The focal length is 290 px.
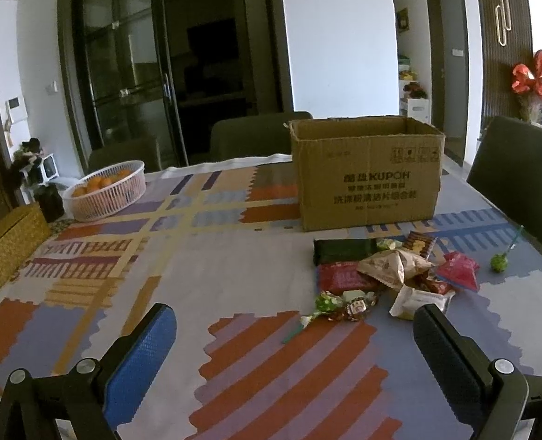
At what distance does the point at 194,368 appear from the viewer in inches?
10.12

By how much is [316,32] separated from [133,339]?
1.609m

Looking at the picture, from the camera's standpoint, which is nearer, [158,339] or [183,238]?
[158,339]

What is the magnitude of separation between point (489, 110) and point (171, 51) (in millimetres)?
2684

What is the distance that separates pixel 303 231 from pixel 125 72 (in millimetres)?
1832

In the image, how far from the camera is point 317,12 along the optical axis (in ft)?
3.997

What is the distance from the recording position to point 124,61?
1.527 metres

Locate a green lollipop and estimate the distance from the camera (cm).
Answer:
(500, 262), 28.6 cm

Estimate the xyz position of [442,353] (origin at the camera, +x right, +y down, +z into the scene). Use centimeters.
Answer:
(5.4, 4.3, 7.3)

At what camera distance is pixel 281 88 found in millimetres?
1451

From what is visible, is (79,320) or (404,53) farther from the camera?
(404,53)

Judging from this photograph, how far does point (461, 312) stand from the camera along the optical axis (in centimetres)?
25.8

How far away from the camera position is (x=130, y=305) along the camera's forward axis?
350mm

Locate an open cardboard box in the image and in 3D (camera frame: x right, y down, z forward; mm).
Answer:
[368,173], at (141, -68, 395)

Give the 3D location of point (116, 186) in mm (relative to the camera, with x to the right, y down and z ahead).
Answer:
(-378, -82, 625)

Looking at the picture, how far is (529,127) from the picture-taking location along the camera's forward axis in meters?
0.578

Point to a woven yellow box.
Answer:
(5, 252)

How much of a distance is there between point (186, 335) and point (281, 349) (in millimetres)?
112

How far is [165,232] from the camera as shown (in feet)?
1.709

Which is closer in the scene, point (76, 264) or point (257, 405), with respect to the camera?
point (257, 405)
